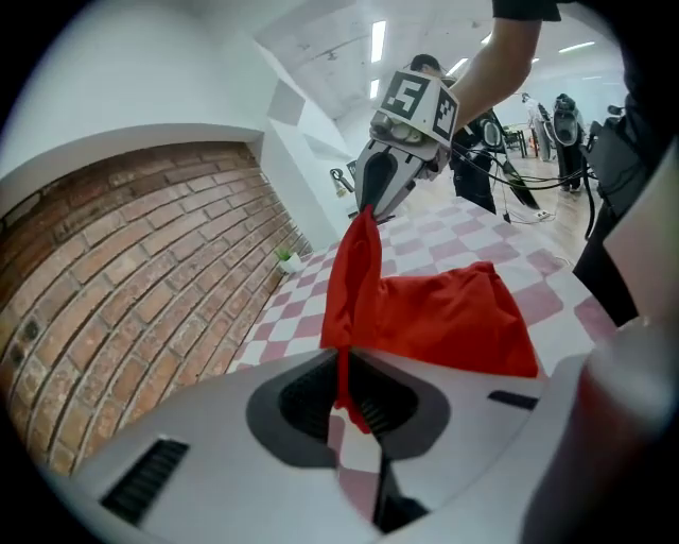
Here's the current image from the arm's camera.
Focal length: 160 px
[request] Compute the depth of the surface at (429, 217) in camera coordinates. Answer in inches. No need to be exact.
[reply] 20 inches
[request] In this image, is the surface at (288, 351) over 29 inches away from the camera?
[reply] nope
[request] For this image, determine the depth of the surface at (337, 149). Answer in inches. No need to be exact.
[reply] 97 inches
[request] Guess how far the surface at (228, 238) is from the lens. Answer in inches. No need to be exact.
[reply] 20 inches
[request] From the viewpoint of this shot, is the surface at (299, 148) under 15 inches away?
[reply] nope
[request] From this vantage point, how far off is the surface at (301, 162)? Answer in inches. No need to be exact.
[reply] 32 inches
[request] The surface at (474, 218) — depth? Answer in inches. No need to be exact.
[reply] 15 inches
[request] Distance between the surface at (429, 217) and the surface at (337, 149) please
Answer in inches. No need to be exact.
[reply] 110 inches
